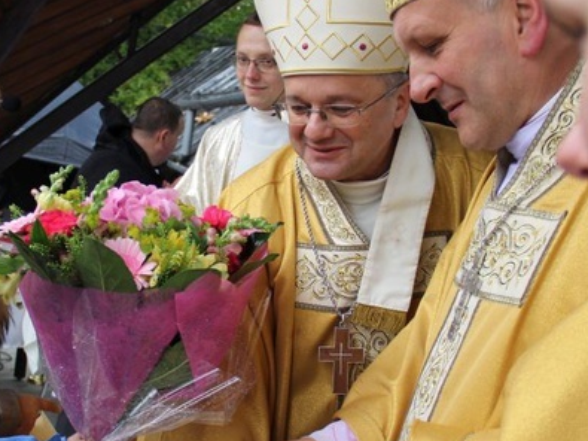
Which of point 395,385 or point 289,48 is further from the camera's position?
point 289,48

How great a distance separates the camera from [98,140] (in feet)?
23.8

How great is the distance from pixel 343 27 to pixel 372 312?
2.57 ft

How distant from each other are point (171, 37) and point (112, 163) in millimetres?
1356

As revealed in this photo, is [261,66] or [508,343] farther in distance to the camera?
[261,66]

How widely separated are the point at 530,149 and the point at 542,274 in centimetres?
31

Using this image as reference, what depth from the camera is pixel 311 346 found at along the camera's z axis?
119 inches

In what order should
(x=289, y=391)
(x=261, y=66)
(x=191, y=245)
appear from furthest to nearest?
(x=261, y=66), (x=289, y=391), (x=191, y=245)

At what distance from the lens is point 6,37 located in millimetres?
6067

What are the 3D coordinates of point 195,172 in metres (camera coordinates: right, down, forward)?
(-0.44, -0.21, 5.02)

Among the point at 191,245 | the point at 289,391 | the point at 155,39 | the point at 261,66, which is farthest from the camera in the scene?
the point at 155,39

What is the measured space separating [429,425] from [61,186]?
1.09 metres

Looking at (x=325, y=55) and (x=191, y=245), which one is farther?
(x=325, y=55)

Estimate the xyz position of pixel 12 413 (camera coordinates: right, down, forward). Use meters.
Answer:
(-0.89, 0.61, 3.56)

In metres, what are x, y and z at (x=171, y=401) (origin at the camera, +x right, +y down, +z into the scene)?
(-0.28, 0.41, 2.59)

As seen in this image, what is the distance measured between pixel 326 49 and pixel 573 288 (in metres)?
1.19

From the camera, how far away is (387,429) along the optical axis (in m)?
2.59

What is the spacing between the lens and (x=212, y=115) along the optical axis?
15.9 m

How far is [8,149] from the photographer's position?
7722mm

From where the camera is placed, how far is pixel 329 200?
10.3 feet

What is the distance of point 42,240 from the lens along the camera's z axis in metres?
2.51

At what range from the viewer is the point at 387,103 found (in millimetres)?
3099

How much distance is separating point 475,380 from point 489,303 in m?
0.18
